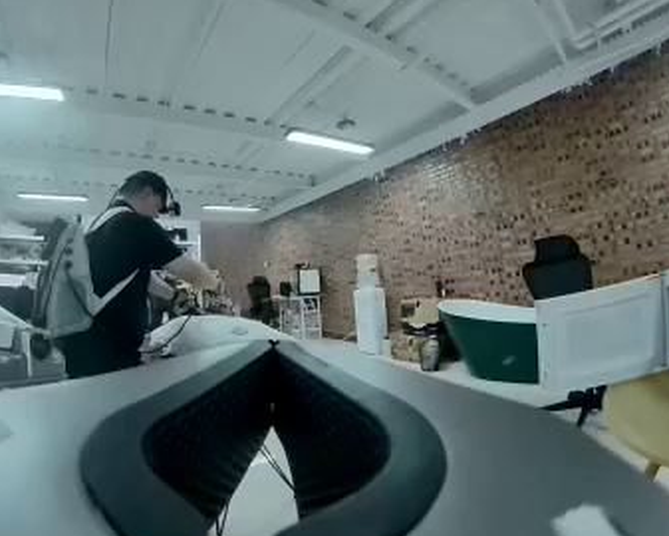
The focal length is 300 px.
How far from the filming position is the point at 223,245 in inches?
224.57

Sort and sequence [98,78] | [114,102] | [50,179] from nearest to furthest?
[98,78] → [114,102] → [50,179]

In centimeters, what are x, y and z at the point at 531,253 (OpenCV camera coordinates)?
(192.1, -7.7, 279.3)

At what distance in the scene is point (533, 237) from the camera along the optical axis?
2764 mm

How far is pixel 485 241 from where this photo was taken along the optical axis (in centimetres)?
315.0

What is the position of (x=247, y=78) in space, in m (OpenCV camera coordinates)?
(-0.757, -1.707, 2.283)

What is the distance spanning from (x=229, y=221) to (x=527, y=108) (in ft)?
16.570

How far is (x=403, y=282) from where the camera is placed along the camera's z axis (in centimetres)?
402.4

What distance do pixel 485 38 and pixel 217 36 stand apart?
7.590 feet

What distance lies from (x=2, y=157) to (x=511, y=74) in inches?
253.59

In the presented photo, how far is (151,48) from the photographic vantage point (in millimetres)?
1644

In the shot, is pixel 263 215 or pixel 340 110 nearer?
pixel 340 110

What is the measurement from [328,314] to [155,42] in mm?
4571

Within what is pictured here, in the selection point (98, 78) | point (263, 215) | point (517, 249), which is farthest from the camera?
point (263, 215)

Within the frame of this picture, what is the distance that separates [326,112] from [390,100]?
0.732 m

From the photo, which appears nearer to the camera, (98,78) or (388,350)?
(98,78)

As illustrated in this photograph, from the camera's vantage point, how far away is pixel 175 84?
2.155 m

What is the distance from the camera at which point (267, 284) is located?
5.975 m

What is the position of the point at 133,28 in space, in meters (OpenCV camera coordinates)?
(-1.404, -1.677, 1.402)

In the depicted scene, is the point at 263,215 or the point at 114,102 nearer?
the point at 114,102

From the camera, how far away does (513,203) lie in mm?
2866

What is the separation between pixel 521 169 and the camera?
275.4 centimetres

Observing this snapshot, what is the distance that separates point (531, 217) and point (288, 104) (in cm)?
272.0
